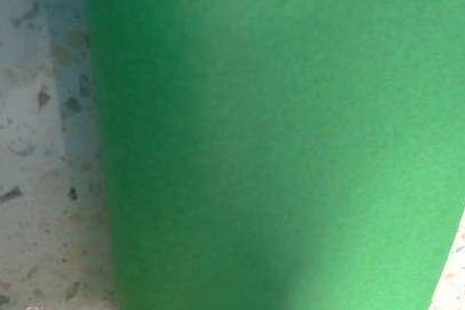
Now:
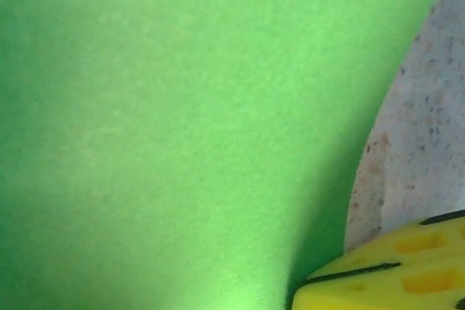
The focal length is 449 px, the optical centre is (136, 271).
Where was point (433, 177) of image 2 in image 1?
out of view
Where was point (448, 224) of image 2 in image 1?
out of view
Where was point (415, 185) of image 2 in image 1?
out of view
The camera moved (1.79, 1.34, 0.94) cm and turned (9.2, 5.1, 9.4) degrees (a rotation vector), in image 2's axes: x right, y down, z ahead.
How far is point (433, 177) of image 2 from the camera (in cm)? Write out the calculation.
In image 1: out of view, so can't triangulate
Depth ≈ 12.7 cm
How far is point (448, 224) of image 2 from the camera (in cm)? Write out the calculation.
In image 1: out of view, so can't triangulate
Depth ≈ 10.5 cm
